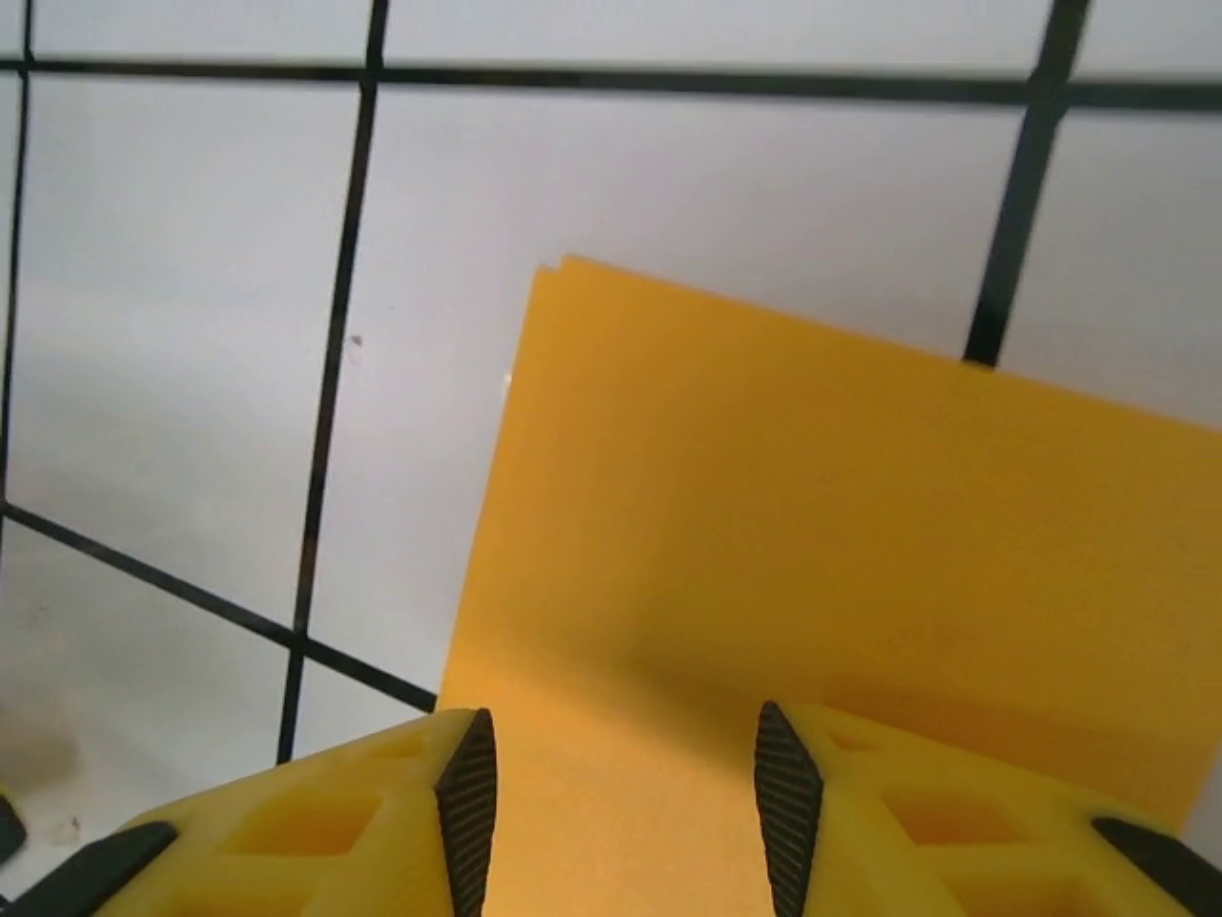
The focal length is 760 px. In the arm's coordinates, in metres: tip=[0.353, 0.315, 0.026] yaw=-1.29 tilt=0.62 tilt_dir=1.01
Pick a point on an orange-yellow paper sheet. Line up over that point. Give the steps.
Orange-yellow paper sheet: at (749, 505)
Going straight down, the gripper lands at: (674, 706)
Gap right in the picture ≈ 0.011 m
Gap up in the picture ≈ 0.029 m
Picture right, in the arm's axes = (cos(yaw), sin(yaw)) = (cos(-1.29), sin(-1.29)) = (0.277, -0.961)
Picture up, in the arm's axes = (-sin(yaw), cos(yaw)) = (0.961, 0.277)
Move = gap right × picture right + gap up × picture up = 0.011 × (0.277, -0.961) + 0.029 × (0.961, 0.277) = (0.031, -0.003) m
New position = tip + move = (0.353, 0.315) + (0.031, -0.003) = (0.384, 0.312) m
Length of the move = √(0.031² + (-0.003)²) = 0.031 m
Lined up before moving (within 0.02 m)? 0.031 ≥ 0.02, so no
